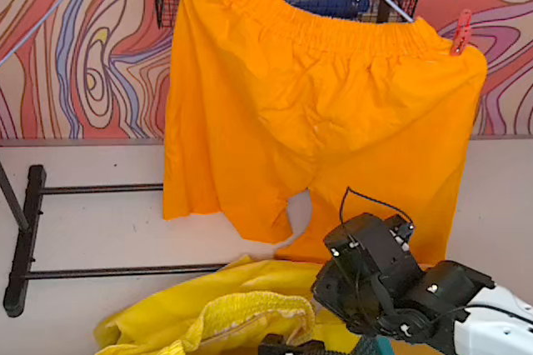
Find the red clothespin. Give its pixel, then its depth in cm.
(467, 25), 105.1 cm
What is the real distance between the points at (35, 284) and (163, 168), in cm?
28.8
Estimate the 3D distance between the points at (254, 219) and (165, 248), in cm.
16.6
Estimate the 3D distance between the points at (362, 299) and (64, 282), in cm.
58.8
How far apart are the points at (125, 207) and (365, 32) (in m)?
0.568
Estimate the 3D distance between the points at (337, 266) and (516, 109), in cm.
77.5
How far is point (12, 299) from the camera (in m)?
0.982
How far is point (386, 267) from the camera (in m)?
0.620
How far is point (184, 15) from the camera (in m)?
0.819
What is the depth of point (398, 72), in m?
0.705
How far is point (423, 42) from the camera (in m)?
0.683
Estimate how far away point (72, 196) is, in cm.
112.7
